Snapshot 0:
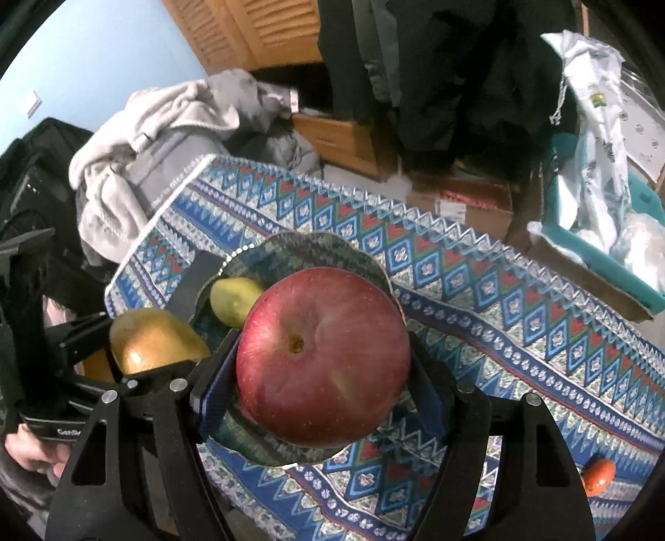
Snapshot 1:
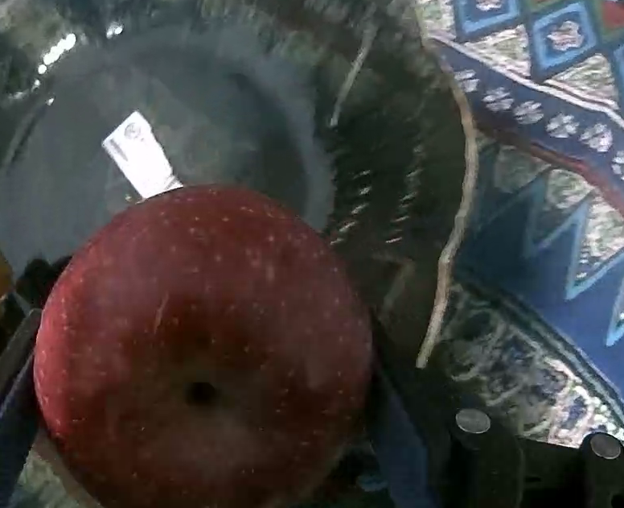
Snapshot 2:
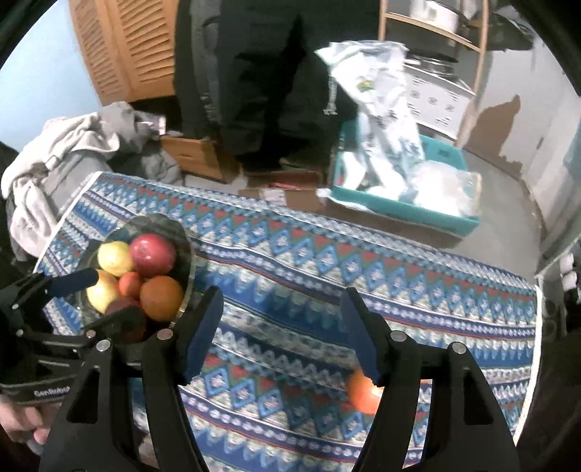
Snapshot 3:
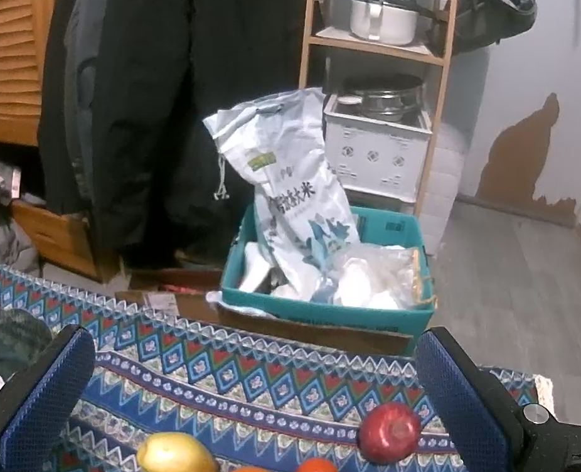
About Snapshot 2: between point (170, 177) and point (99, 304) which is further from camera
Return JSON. {"result": "point (170, 177)"}
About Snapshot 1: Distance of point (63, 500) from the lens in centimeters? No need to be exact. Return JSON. {"result_cm": 12}
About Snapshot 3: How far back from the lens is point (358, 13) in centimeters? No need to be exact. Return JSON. {"result_cm": 71}
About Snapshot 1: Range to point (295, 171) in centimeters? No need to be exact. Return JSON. {"result_cm": 18}
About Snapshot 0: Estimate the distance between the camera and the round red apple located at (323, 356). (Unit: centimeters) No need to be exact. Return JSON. {"result_cm": 8}
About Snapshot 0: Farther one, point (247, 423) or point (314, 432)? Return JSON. {"result": "point (247, 423)"}
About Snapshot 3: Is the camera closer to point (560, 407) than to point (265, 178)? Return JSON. {"result": false}
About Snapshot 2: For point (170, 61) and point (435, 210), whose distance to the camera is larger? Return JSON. {"result": "point (170, 61)"}
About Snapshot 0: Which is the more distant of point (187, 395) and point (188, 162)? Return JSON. {"result": "point (188, 162)"}
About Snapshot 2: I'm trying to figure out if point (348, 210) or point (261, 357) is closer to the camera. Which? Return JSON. {"result": "point (261, 357)"}
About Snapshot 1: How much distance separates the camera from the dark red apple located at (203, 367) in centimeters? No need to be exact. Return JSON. {"result_cm": 8}
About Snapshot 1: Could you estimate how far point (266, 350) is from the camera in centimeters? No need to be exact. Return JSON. {"result_cm": 8}
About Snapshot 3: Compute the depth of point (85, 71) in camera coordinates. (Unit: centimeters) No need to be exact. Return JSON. {"result_cm": 58}
